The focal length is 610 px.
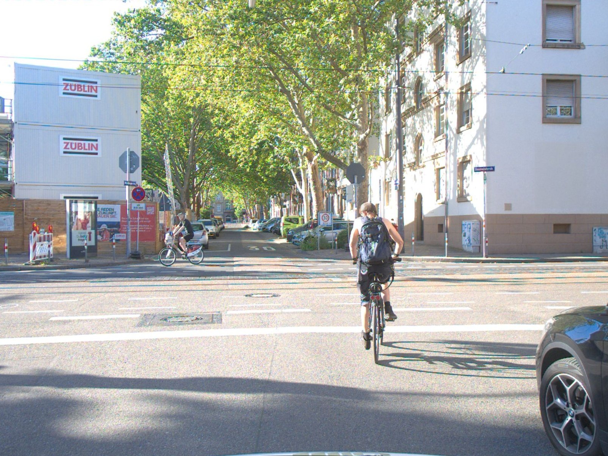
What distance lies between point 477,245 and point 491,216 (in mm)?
1443

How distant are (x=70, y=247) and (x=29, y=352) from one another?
18830 millimetres

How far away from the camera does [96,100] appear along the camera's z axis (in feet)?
103

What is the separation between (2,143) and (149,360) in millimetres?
34352

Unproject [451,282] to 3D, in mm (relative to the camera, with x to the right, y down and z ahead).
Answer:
(3832, 1363, 15934)

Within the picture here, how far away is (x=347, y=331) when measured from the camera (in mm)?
8880

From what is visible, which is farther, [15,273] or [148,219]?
[148,219]

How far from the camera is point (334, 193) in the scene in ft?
213

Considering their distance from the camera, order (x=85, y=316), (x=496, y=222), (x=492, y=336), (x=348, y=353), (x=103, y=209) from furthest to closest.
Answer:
(x=103, y=209) → (x=496, y=222) → (x=85, y=316) → (x=492, y=336) → (x=348, y=353)

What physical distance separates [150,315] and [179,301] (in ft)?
5.02

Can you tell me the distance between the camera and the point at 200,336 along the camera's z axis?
8585mm

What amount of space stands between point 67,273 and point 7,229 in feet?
33.8

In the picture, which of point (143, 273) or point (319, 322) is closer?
point (319, 322)

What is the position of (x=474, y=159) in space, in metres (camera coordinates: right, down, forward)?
(7.74, -2.98, 27.81)

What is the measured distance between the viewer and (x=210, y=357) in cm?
718

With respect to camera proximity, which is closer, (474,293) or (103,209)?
(474,293)

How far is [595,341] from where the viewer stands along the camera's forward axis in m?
3.81

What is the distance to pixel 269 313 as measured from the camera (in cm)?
1071

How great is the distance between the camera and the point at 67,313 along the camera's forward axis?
11.0 m

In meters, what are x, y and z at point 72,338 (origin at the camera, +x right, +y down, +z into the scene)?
(-3.28, 1.49, 8.74)

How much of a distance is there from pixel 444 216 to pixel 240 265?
1283 cm

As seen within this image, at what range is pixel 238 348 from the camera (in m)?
7.73

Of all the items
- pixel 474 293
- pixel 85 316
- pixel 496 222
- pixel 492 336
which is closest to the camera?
pixel 492 336
